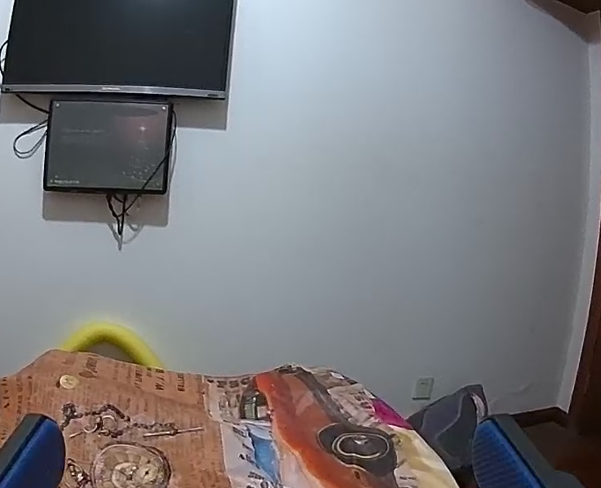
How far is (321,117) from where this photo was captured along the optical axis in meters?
1.685

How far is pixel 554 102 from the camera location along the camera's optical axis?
1988 millimetres

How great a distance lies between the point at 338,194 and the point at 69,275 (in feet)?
3.088

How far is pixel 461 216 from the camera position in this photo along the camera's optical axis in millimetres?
1887

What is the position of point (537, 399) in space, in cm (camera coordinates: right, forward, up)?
(115.6, 215.1, -72.7)

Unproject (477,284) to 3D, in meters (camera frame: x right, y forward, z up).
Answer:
(0.717, 1.945, -0.155)

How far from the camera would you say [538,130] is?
6.458ft

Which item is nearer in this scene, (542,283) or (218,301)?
(218,301)

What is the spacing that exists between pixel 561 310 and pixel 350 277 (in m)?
1.115

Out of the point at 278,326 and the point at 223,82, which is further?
the point at 278,326

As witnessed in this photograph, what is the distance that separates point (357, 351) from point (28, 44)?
1.553 metres

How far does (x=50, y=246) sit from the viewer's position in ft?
4.797

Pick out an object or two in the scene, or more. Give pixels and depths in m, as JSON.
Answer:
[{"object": "dark TV", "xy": [117, 32], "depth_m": 1.400}, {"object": "smaller screen", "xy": [109, 146], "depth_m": 1.422}]

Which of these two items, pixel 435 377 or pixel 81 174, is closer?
pixel 81 174

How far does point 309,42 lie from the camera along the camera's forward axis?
164.9 cm

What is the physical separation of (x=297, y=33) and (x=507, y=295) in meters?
1.338

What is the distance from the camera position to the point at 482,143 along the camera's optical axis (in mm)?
1886

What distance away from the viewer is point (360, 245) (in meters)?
1.773
